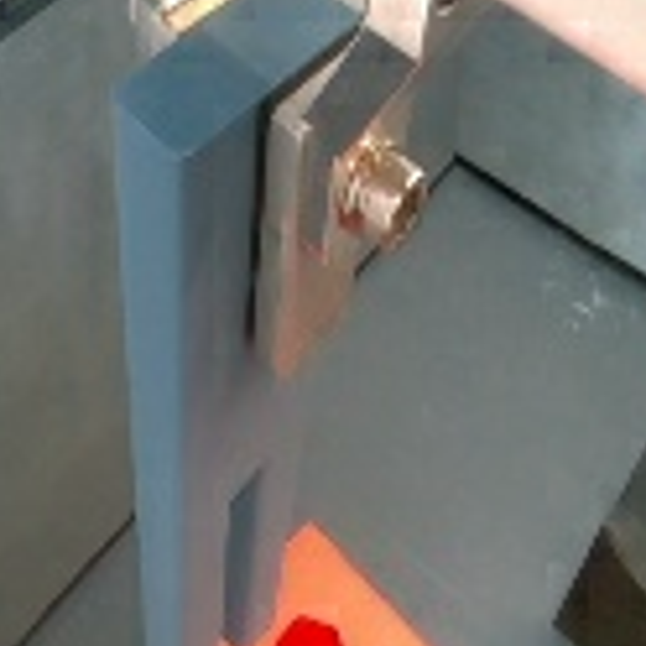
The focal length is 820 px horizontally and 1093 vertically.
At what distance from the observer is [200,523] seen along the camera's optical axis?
0.176 m

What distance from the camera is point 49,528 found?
0.429 metres

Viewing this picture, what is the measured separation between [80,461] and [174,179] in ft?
1.147

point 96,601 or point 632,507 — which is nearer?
point 96,601

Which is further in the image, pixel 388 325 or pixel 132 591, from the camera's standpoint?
pixel 388 325

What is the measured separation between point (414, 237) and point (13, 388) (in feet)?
1.047

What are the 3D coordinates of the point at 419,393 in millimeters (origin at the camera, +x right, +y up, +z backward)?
(61, -35, -547)

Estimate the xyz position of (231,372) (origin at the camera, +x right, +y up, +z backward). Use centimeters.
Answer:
(-1.8, -0.7, -15.8)

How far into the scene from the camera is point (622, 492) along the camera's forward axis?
0.506 metres

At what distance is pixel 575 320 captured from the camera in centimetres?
59.5

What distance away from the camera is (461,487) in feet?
1.670

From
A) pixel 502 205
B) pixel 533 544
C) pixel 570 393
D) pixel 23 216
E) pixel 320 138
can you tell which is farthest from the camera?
pixel 502 205

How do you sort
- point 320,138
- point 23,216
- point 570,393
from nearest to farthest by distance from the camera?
point 320,138
point 23,216
point 570,393

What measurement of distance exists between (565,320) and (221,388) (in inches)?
18.64

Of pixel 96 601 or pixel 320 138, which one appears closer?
pixel 320 138

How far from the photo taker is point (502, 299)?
601 millimetres

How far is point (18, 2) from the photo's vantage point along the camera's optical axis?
44.9cm

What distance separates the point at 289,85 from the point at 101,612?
1.182ft

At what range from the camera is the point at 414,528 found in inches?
19.24

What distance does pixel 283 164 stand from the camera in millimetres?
129

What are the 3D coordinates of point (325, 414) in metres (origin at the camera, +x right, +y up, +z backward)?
(0.001, -0.044, -0.529)

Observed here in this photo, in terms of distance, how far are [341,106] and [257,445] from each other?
72 millimetres

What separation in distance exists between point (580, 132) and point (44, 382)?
0.411 meters
